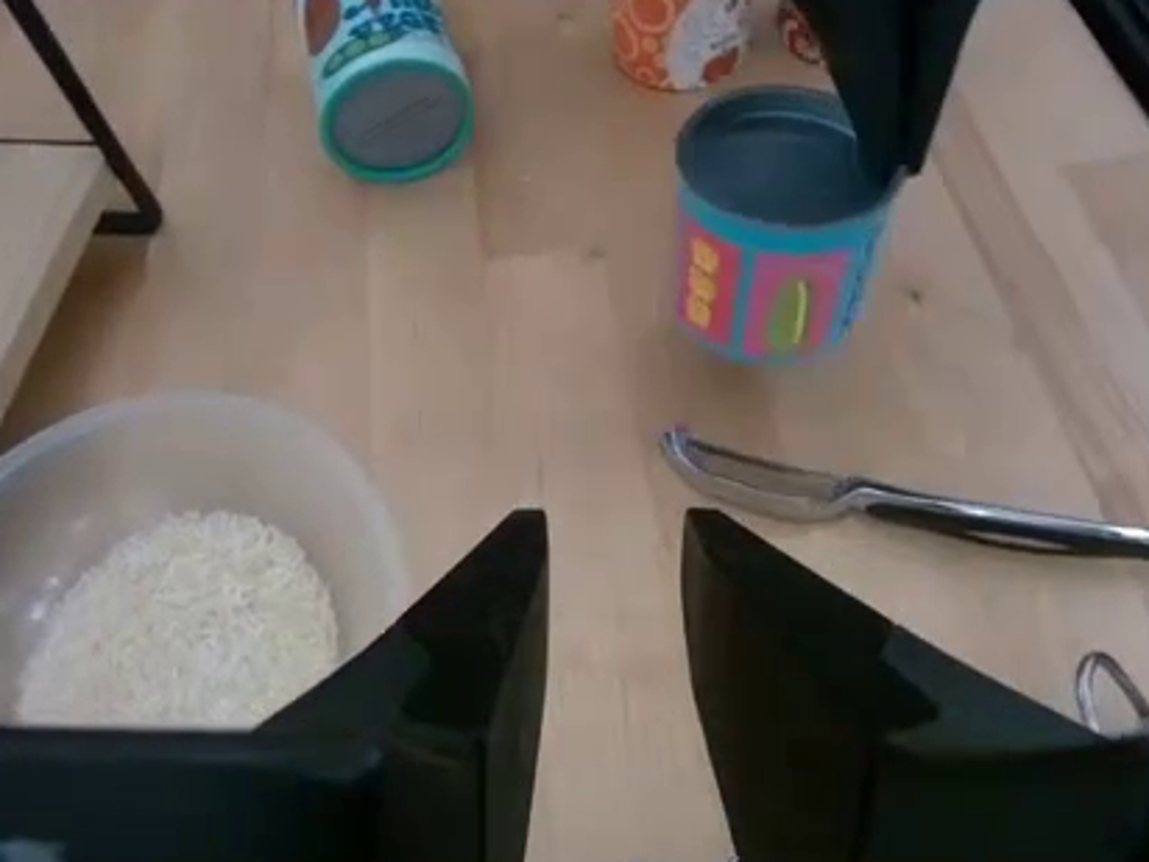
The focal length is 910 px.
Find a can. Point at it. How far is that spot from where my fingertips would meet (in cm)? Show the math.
Where the fingertips would meet: pixel (611, 545), depth ≈ 11.0 cm
Can: pixel (386, 65), depth ≈ 33.5 cm
Forward = object depth - fingertip depth = 33.5 - 11.0 = 22.5 cm
Right of the fingertips ≈ -6.3 cm
Down from the fingertips ≈ -13.8 cm
Distance = √(forward² + right² + down²) = √(22.5² + (-6.3)² + (-13.8)²) = 27.1 cm
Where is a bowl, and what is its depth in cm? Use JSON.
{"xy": [163, 456], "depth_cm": 28.7}
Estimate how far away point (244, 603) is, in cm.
28.2
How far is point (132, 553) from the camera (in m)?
0.293
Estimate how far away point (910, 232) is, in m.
0.348
